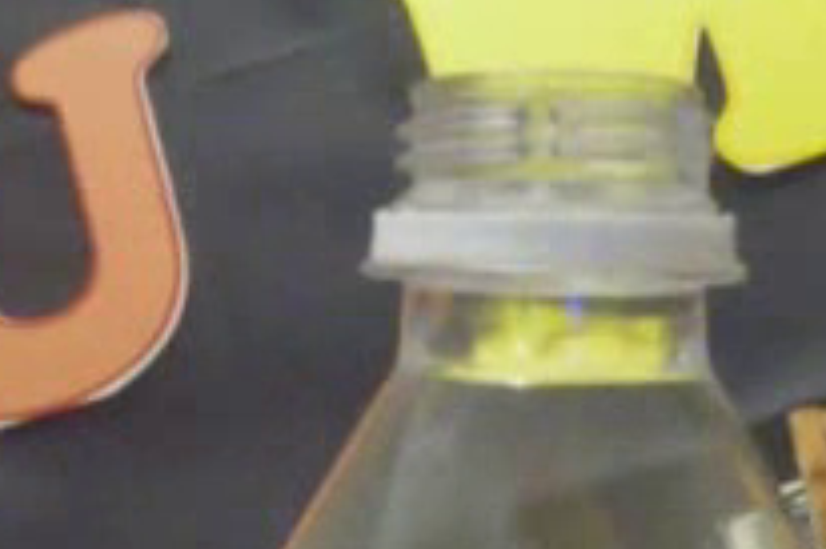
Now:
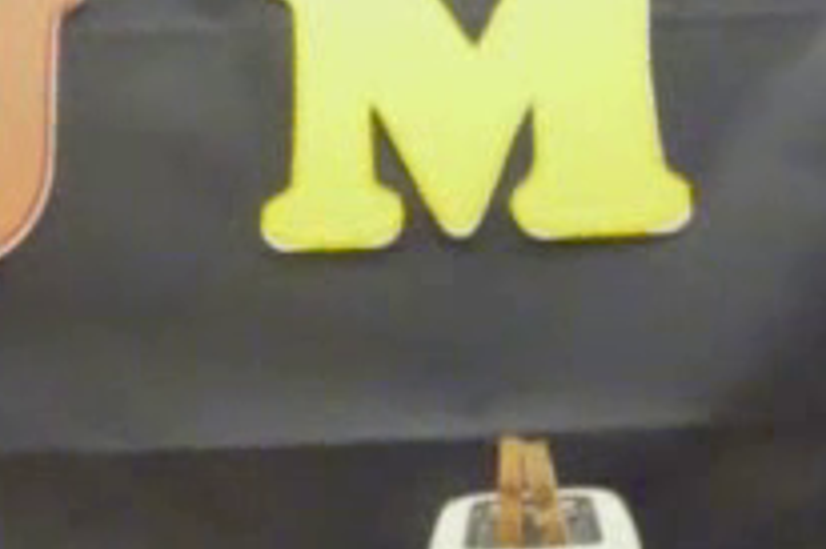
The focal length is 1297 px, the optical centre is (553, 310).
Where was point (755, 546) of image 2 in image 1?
out of view
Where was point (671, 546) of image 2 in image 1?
out of view
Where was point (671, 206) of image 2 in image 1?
out of view
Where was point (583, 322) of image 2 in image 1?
out of view
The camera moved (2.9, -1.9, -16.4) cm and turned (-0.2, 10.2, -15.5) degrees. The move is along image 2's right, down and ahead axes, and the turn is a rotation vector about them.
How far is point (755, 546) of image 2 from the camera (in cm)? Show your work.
Match in image 1: out of view, so can't triangulate
Depth by eye ≈ 102.7 cm
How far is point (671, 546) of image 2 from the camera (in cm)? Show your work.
Match in image 1: out of view, so can't triangulate
Depth by eye ≈ 102.0 cm
